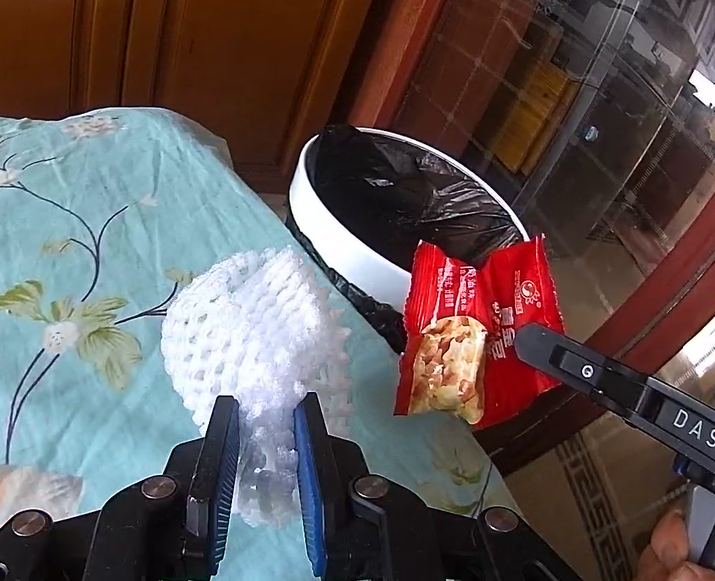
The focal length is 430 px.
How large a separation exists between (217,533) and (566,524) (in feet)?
3.356

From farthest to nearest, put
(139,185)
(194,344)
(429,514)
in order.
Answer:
1. (139,185)
2. (194,344)
3. (429,514)

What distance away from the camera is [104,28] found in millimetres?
549

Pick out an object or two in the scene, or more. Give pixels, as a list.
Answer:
- white foam fruit net [244, 328]

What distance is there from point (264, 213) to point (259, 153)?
707mm

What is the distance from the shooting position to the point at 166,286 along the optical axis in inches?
8.31

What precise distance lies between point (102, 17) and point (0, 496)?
754 mm

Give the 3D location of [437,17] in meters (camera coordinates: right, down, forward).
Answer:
(0.170, -0.482, 0.657)

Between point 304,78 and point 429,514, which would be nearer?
point 429,514

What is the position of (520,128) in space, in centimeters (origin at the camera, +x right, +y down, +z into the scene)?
(46.8, -43.3, 107.0)

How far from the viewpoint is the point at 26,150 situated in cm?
23.6

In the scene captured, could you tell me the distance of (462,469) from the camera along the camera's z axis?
0.679 feet

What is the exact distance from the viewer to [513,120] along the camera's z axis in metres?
1.086

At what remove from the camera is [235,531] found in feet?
0.472

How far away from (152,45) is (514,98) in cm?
92.5

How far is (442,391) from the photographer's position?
0.164 metres

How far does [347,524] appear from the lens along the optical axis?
0.072 m

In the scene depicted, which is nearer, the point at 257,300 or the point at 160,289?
the point at 257,300
